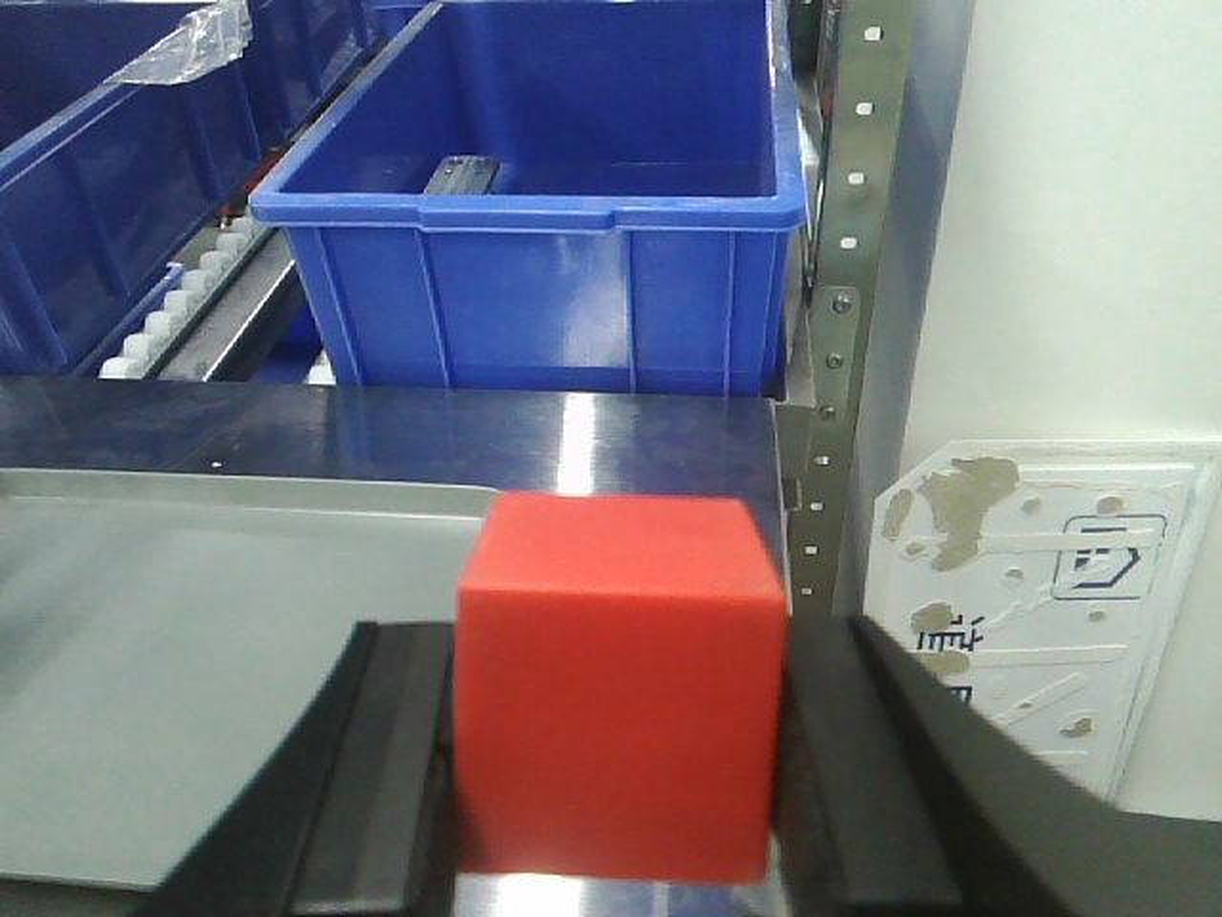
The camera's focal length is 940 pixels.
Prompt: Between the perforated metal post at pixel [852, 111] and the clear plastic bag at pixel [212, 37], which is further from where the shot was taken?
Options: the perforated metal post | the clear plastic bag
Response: the clear plastic bag

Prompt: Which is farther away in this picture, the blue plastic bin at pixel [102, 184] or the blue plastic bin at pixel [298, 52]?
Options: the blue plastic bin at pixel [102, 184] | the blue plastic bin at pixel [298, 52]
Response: the blue plastic bin at pixel [298, 52]

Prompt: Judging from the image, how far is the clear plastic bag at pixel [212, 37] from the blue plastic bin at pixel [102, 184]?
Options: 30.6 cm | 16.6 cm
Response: 16.6 cm

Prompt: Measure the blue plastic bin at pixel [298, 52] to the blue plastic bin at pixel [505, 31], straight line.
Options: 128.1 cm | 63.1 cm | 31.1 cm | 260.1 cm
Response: 31.1 cm

